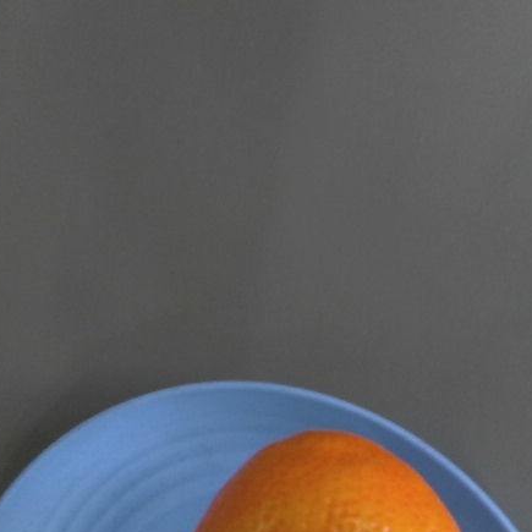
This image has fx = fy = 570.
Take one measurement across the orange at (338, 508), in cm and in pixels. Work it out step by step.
Physical span ≈ 6.1 cm
Opposite edges: (209, 508), (445, 508)
Apparent span = 445 − 209 = 236 px
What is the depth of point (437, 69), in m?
0.230
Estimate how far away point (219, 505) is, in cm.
14.9
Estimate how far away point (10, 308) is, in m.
0.255
